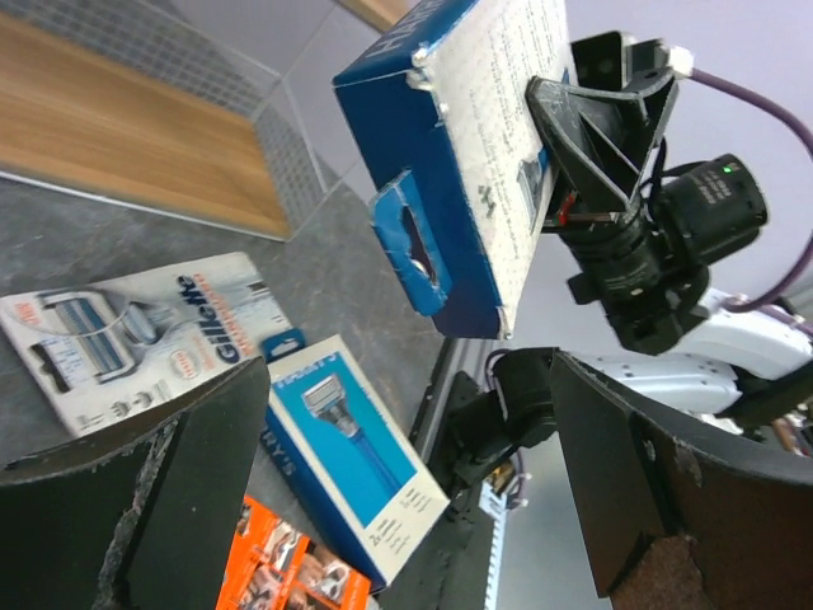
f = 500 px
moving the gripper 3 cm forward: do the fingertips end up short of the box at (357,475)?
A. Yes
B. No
A
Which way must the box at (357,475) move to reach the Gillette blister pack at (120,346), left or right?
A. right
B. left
B
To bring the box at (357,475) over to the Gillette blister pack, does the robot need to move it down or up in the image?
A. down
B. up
B
